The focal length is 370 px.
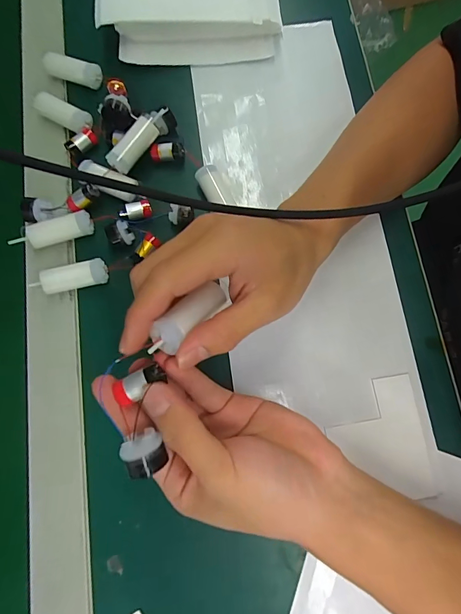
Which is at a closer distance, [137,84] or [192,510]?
[192,510]

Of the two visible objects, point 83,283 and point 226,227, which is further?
point 83,283

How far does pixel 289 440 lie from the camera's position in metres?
0.217

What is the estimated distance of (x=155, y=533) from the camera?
0.281m

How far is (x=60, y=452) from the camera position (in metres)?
0.290

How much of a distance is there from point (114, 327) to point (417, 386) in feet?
0.833

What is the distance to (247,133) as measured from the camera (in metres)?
0.339

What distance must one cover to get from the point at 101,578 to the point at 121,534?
3.0 cm

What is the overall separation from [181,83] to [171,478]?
37.2 centimetres

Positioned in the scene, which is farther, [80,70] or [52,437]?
[80,70]

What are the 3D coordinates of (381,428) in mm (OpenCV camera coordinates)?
(119, 95, 288)

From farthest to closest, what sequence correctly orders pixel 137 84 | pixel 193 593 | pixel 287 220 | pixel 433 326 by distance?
1. pixel 137 84
2. pixel 433 326
3. pixel 193 593
4. pixel 287 220

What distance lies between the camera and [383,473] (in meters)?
0.281

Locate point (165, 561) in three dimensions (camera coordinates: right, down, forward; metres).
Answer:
(-0.046, 0.183, 0.277)

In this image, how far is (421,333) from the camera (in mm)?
299

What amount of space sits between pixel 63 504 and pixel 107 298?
0.513 ft

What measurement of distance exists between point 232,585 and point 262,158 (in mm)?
343

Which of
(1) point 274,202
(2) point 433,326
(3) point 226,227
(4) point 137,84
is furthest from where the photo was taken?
(4) point 137,84

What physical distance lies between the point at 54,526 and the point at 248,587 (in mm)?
144

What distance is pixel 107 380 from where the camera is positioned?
21.1cm

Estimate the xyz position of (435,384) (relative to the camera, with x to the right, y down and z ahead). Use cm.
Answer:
(16.7, 6.3, 29.4)

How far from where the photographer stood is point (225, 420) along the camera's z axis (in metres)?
0.233

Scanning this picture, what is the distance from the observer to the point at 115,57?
1.136ft
